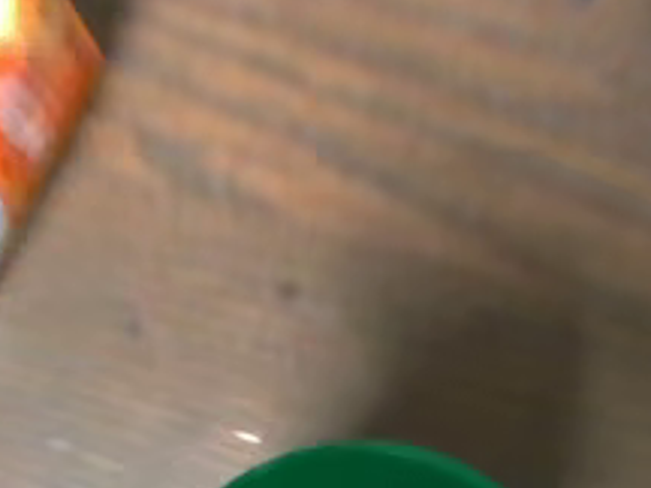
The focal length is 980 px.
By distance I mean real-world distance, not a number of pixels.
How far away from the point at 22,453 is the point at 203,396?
4.5cm

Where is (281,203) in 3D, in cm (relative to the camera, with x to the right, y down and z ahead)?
(-1.1, -1.0, 24.0)

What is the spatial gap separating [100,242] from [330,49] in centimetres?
7.5

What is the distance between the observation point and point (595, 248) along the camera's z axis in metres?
0.231

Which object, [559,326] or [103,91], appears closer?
[559,326]

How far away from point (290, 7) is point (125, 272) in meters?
0.080

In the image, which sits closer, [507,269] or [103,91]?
[507,269]

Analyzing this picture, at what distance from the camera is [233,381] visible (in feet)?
0.746

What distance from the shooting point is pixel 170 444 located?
22.4cm

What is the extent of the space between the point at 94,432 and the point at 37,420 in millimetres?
14

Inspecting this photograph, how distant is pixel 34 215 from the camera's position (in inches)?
9.58

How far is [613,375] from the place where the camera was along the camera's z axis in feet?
0.727

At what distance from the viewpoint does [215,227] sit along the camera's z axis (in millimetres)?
239

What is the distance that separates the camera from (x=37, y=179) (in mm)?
237

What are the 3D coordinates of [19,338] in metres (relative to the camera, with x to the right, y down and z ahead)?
(-0.074, 0.023, 0.234)

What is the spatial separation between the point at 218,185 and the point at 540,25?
0.090 m

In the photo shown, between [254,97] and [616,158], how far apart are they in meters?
0.090

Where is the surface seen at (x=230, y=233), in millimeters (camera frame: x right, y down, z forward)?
(-23, -2, 238)

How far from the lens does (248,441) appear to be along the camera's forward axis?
0.223m

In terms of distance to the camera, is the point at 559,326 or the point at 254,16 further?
the point at 254,16

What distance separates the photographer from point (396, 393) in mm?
224
